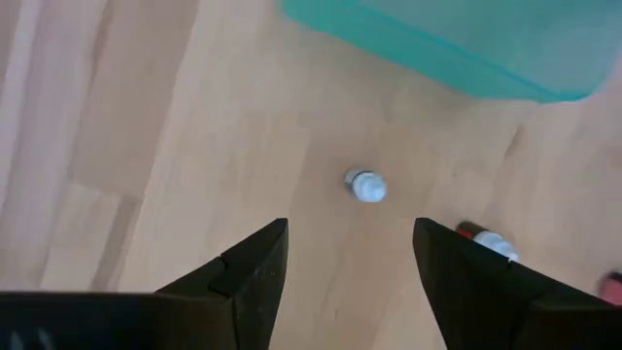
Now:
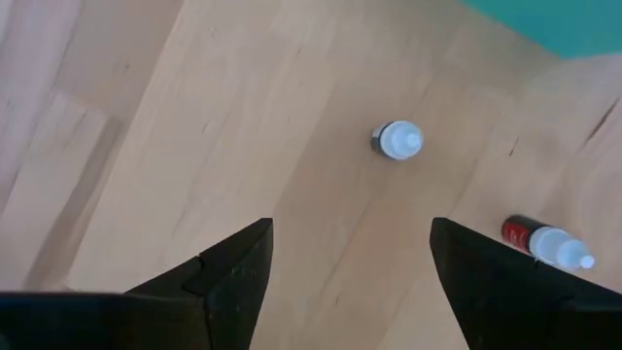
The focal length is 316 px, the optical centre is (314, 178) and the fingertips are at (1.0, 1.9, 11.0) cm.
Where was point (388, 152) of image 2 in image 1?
[361, 199]
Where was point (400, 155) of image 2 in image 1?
[369, 201]
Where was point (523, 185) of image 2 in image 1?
[466, 197]
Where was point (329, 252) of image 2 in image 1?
[325, 275]
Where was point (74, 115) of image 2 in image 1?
[91, 198]
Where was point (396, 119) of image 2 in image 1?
[362, 167]
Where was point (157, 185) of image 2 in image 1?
[174, 243]
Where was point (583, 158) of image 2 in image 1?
[506, 172]
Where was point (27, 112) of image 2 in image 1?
[48, 203]
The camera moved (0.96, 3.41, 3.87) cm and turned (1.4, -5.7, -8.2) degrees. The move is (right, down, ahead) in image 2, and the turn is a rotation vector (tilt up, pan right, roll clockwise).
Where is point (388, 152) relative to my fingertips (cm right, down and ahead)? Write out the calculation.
In image 1: (361, 199)
Lens distortion: small
With the camera's turn undone = (361, 199) rotated by (-1.4, 5.7, 8.2) degrees = (390, 216)
Disparity in y = 216 - 152 = 64 px
Pixels from centre = 216 - 178 = 38 px
Depth = (focal length × move down - pixels from centre × move ahead) / disparity = (316 × 3.41 - 38 × 3.87) / 64 = (1077.56 - 147.06) / 64 = 930.5 / 64 = 14.5 cm
Right of the camera = (x - centre x) × depth / focal length = (388 - 314) × 14.5 / 316 = 3.4 cm
Down from the camera = (y - centre y) × depth / focal length = (152 - 178) × 14.5 / 316 = -1.2 cm
Offset = (right, down, depth) - fingertips = (3.4, -1.2, 14.5) - (1.0, 1.9, 11.0) = (2.4, -3.1, 3.5) cm
Between the fingers? no
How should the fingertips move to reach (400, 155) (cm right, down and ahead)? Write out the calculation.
In image 1: (369, 201)
Lens distortion: small
With the camera's turn undone = (369, 201) rotated by (-1.4, 5.7, 8.2) degrees = (398, 219)
Disparity in y = 219 - 155 = 64 px
Pixels from centre = 219 - 178 = 41 px
Depth = (focal length × move down - pixels from centre × move ahead) / disparity = (316 × 3.41 - 41 × 3.87) / 64 = (1077.56 - 158.67) / 64 = 918.89 / 64 = 14.4 cm
Right of the camera = (x - centre x) × depth / focal length = (400 - 314) × 14.4 / 316 = 3.9 cm
Down from the camera = (y - centre y) × depth / focal length = (155 - 178) × 14.4 / 316 = -1.0 cm
Offset = (right, down, depth) - fingertips = (3.9, -1.0, 14.4) - (1.0, 1.9, 11.0) = (2.9, -2.9, 3.4) cm
Between the fingers? no
